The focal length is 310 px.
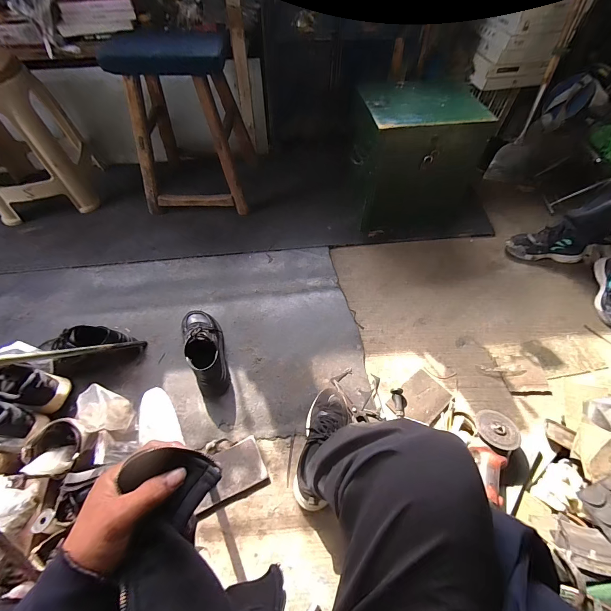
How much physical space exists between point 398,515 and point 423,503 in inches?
1.05

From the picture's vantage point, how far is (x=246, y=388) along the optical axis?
2.548ft

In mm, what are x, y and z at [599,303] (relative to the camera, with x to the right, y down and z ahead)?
(864, -6, 920)

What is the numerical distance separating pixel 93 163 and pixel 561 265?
161.7 centimetres

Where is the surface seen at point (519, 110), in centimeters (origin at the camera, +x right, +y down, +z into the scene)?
(79.2, -72.0, 115.5)

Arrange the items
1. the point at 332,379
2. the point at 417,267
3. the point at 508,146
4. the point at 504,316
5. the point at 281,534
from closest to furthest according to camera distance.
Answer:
the point at 281,534 < the point at 332,379 < the point at 504,316 < the point at 417,267 < the point at 508,146

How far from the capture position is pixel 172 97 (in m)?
1.033

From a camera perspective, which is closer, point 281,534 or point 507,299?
point 281,534

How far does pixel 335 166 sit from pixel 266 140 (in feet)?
0.943

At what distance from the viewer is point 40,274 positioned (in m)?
0.924

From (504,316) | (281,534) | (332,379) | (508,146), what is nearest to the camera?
(281,534)

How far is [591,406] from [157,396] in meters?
0.956

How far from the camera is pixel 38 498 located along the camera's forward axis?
0.572 m

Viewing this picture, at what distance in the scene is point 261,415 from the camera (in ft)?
2.456

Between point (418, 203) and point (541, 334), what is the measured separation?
531mm

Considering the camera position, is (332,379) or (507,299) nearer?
(332,379)

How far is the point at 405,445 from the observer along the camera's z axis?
12.92 inches

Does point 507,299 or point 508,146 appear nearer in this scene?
point 507,299

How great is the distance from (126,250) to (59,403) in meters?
0.487

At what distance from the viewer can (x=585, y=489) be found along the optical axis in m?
0.635

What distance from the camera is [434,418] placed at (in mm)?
765

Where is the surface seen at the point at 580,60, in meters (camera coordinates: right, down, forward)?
(0.952, -0.848, 1.082)

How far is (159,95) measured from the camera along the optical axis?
3.241 feet
